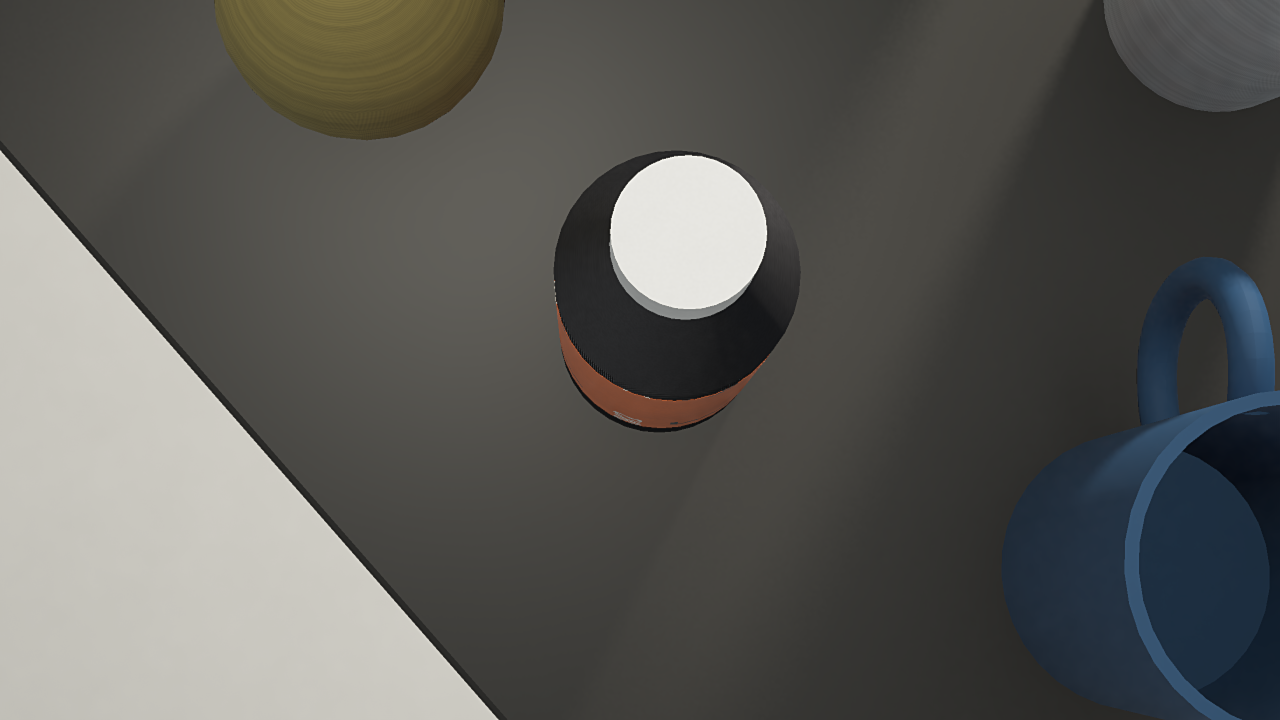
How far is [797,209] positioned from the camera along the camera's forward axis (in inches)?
18.42

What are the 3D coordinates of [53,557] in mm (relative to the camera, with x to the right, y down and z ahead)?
(-454, 153, 1322)

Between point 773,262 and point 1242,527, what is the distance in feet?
0.591

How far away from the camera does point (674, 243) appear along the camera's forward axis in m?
0.327

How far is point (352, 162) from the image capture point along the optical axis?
0.466m

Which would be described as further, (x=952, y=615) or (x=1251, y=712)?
(x=952, y=615)

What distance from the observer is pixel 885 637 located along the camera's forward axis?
45.4 cm

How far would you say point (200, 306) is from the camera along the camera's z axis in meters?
0.459

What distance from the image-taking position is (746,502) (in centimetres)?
45.7

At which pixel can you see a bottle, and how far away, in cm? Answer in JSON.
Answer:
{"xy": [672, 288], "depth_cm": 32.6}

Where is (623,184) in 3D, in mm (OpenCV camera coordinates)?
(-3, -37, 357)

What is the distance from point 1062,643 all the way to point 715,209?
15.8 centimetres

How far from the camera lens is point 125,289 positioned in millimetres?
461

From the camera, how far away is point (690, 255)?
0.327 metres

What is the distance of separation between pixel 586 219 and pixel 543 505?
0.119 metres

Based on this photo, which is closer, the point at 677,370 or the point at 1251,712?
the point at 677,370

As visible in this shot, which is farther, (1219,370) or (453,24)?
(1219,370)

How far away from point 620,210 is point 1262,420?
16.4 centimetres
